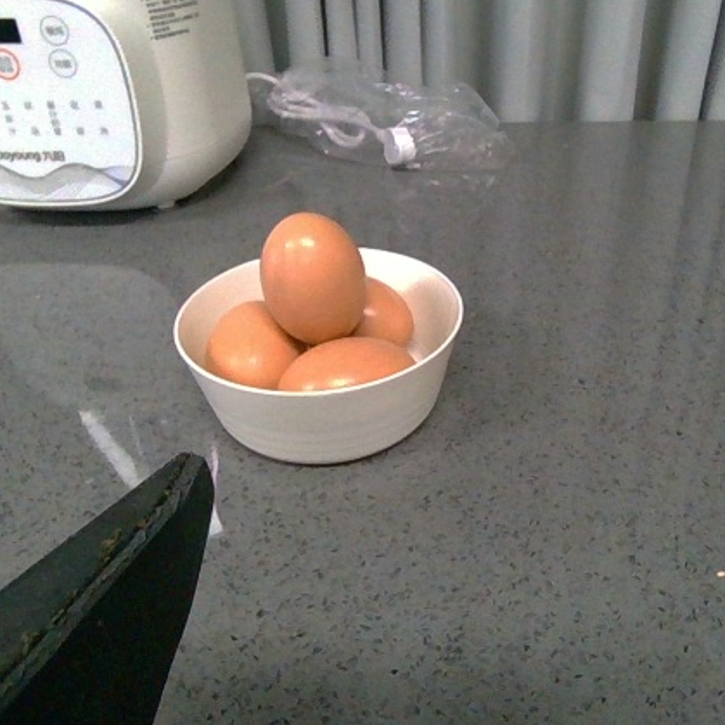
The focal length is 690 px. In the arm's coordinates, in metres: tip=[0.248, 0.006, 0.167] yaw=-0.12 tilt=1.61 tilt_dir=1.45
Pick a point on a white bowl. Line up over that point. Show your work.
White bowl: pixel (326, 404)
Going straight down, the gripper lands: below the image
Gap right in the image: about -0.044 m
Gap up in the image: about 0.120 m
Image right, in the arm's axes = (cos(yaw), sin(yaw)) = (cos(-0.12), sin(-0.12)) = (0.993, -0.120)
Image up, in the arm's axes = (-sin(yaw), cos(yaw)) = (0.120, 0.993)
Move = gap right * image right + gap up * image up = -0.044 * (0.993, -0.120) + 0.120 * (0.120, 0.993) = (-0.029, 0.124) m
Goal = tip + move = (0.248, 0.006) + (-0.029, 0.124) = (0.219, 0.130) m
Length of the move = sqrt((-0.029)^2 + 0.124^2) = 0.127 m
Lined up to begin with (within 0.02 m)? 0.127 >= 0.02, so no
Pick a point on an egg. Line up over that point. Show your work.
Egg: pixel (314, 277)
Going straight down, the gripper lands: below the image
Gap right in the image: about -0.051 m
Gap up in the image: about 0.160 m
Image right, in the arm's axes = (cos(yaw), sin(yaw)) = (cos(-0.12), sin(-0.12)) = (0.993, -0.120)
Image up, in the arm's axes = (-sin(yaw), cos(yaw)) = (0.120, 0.993)
Move = gap right * image right + gap up * image up = -0.051 * (0.993, -0.120) + 0.160 * (0.120, 0.993) = (-0.031, 0.165) m
Goal = tip + move = (0.248, 0.006) + (-0.031, 0.165) = (0.217, 0.171) m
Length of the move = sqrt((-0.031)^2 + 0.165^2) = 0.168 m
Lined up to begin with (within 0.02 m)? 0.168 >= 0.02, so no
